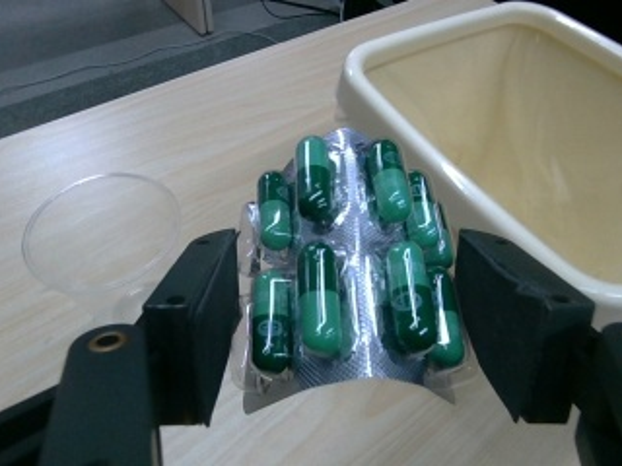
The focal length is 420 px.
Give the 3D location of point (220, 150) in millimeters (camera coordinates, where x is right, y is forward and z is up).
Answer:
(-79, 371, 72)

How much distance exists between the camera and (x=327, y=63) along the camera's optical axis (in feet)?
1.521

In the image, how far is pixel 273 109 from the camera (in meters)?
0.408

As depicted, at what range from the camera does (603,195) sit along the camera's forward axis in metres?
0.257

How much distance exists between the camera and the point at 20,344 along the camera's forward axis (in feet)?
0.845

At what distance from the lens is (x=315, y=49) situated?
47.8cm

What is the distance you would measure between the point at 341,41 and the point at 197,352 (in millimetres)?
491

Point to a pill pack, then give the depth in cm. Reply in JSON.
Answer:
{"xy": [350, 263], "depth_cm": 9.4}

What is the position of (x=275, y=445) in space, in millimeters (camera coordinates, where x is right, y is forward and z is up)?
(-20, 234, -119)

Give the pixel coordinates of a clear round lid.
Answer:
(102, 232)

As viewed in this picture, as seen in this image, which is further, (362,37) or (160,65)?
(160,65)

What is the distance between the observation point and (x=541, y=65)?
0.255m

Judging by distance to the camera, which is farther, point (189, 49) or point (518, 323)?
point (189, 49)

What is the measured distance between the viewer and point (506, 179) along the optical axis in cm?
31.3

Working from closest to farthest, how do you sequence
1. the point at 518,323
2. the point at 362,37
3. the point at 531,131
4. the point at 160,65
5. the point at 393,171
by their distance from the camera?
the point at 518,323 → the point at 393,171 → the point at 531,131 → the point at 362,37 → the point at 160,65

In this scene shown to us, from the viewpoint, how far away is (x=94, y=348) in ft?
0.211

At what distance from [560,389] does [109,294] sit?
27.1cm

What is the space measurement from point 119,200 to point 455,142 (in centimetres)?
24.0

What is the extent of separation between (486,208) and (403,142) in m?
0.042
